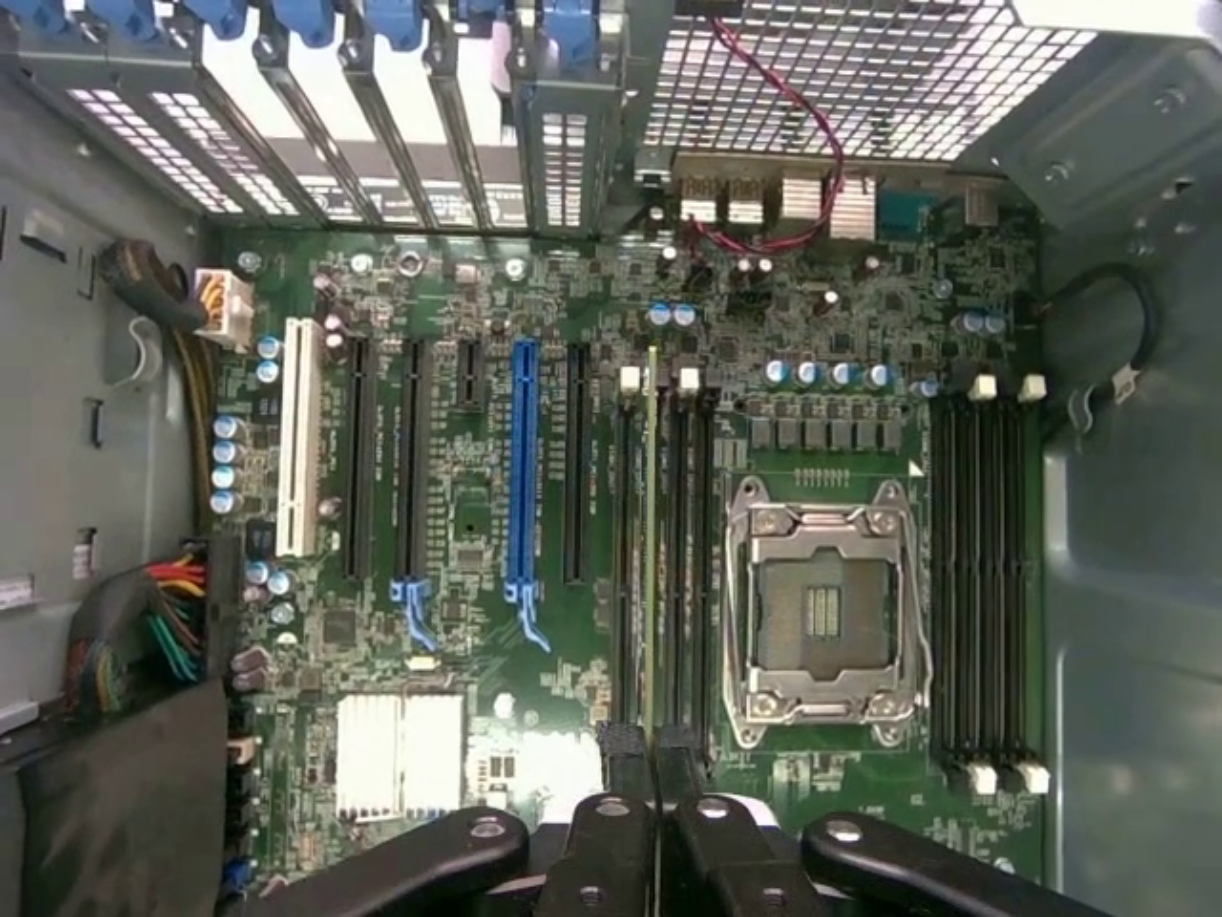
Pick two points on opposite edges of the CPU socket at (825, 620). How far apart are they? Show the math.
True size ~ 8.3 cm
Endpoints: (824, 506), (827, 724)
Size in pixels = sqrt((827 - 824)**2 + (724 - 506)**2) = 218 px
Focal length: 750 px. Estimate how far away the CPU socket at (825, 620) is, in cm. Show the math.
Depth = focal length * true size / size in pixels = 750 * 8.3 / 218 = 28.6 cm
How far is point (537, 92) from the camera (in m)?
0.19
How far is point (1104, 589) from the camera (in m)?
0.27
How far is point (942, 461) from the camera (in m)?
0.30
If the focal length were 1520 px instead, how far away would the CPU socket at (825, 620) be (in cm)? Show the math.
Depth = focal length * true size / size in pixels = 1520 * 8.3 / 218 = 57.9 cm
